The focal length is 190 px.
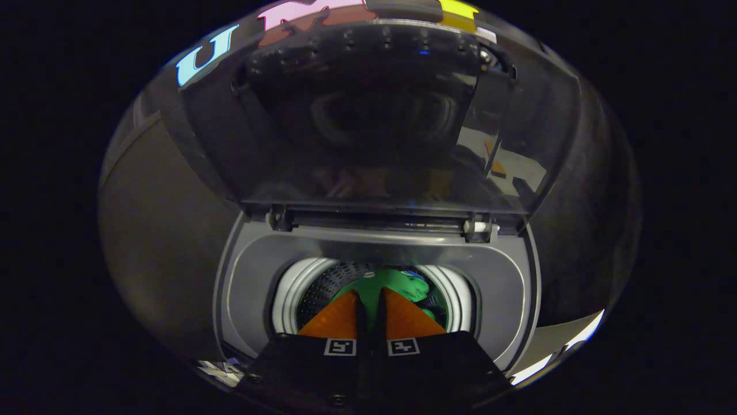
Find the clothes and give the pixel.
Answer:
(397, 283)

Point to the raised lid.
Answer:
[380,115]

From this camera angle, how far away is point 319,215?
0.192 m

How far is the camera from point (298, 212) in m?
0.194

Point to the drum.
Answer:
(314, 288)
